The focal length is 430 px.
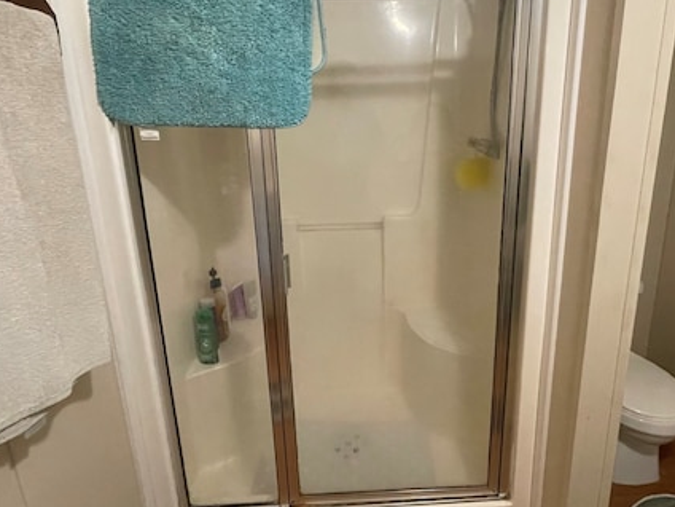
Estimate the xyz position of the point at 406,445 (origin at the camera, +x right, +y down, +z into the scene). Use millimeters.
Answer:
(277, 736, 1780)

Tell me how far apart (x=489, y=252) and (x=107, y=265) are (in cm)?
116

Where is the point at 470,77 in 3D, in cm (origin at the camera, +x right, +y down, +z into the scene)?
(53, -70, 163)

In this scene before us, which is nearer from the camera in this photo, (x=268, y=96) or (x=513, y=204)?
(x=268, y=96)

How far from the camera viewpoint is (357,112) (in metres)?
1.84

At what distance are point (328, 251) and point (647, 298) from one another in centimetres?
161

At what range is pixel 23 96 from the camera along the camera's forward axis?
718mm

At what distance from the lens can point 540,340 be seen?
48.8 inches

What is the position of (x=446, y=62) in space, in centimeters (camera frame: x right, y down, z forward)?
(47, -81, 174)

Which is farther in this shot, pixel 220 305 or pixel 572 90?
pixel 220 305

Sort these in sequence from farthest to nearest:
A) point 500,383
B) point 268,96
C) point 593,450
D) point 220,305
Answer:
point 220,305, point 500,383, point 593,450, point 268,96

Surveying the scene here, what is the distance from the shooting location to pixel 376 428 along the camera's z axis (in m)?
1.89

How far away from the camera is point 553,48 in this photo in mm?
973

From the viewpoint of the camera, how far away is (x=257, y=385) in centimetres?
166

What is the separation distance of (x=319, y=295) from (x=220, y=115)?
3.97 feet

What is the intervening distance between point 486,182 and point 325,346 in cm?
103

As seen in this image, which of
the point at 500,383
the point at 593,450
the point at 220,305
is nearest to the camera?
the point at 593,450

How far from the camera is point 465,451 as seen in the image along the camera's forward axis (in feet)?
5.37

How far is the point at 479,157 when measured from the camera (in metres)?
1.61

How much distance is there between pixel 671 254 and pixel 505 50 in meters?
1.44

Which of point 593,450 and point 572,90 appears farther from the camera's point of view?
point 593,450

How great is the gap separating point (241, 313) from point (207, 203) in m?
0.46

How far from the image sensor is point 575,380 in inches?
44.4
